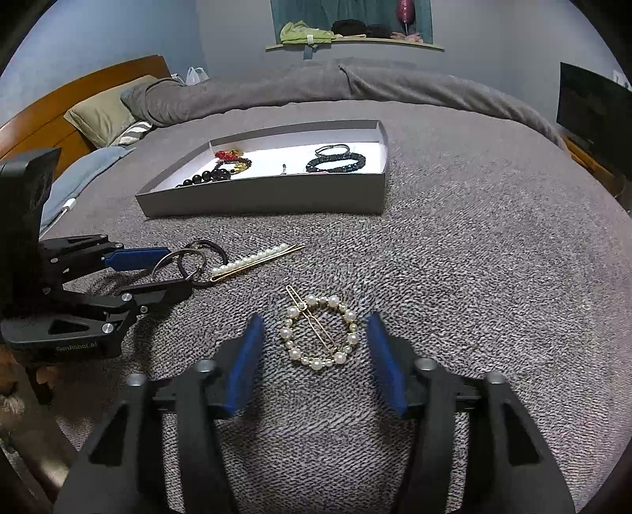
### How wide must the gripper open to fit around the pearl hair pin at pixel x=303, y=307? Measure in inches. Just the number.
1.6

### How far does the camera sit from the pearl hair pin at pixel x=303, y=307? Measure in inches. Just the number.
5.2

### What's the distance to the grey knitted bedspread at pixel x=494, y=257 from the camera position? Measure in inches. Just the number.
5.4

